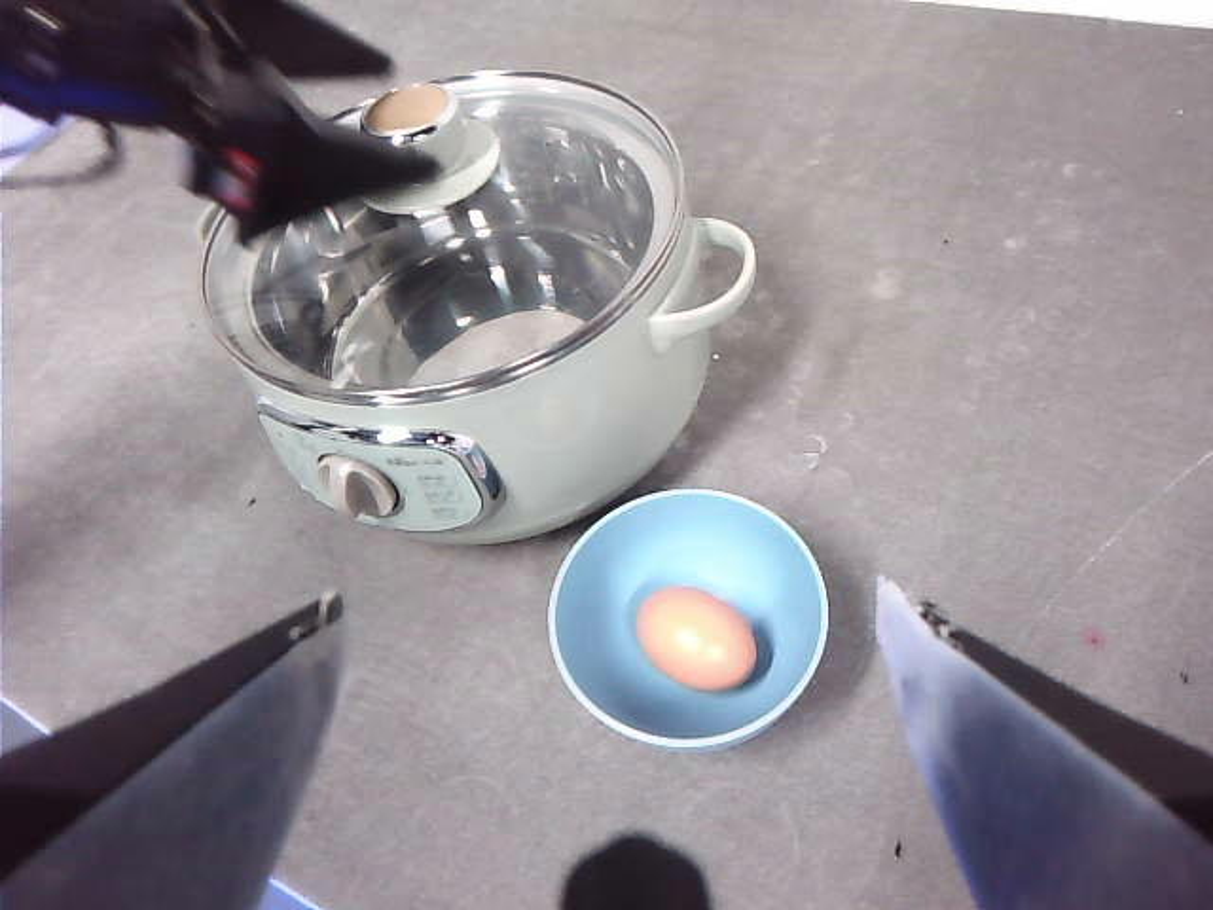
The egg is approximately 58 mm in width.
